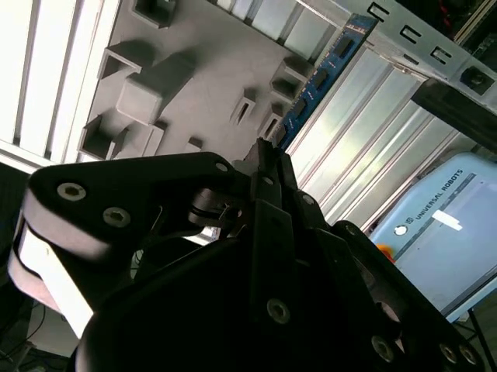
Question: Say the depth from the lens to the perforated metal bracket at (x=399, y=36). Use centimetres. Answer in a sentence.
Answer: Its depth is about 16.4 centimetres.

